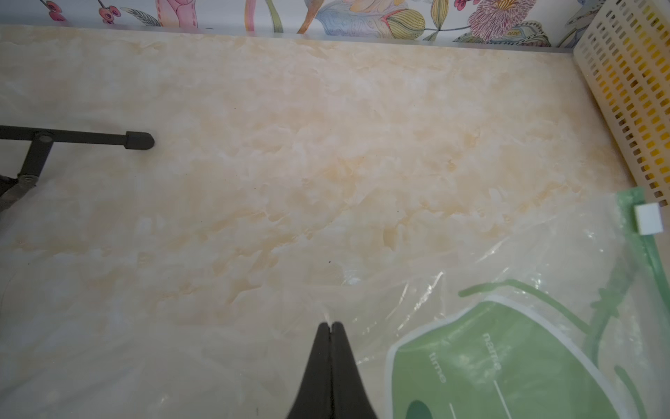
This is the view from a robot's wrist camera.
### What distance separates point (87,269) from the camera?
A) 0.259 meters B) 0.180 meters
B)

### How far apart, point to point, are point (320,248) and point (474,332)?
A) 0.088 meters B) 0.139 meters
B)

### Give me the range from the camera to point (181,282).
A) 0.378 meters B) 0.183 meters
B)

### Estimate depth: point (474,332).
A) 0.188 meters B) 0.048 meters C) 0.095 meters
A)

### Looking at this photo, what's the depth of point (320,248)?
A) 0.463 meters B) 0.133 meters C) 0.201 meters D) 0.305 meters
C)

### Point (230,320) and point (559,107): which is further from the camera?
A) point (559,107) B) point (230,320)
A)

### Depth of point (444,375) from the viewer?
A) 0.040 meters B) 0.085 meters C) 0.177 meters D) 0.019 meters
C)

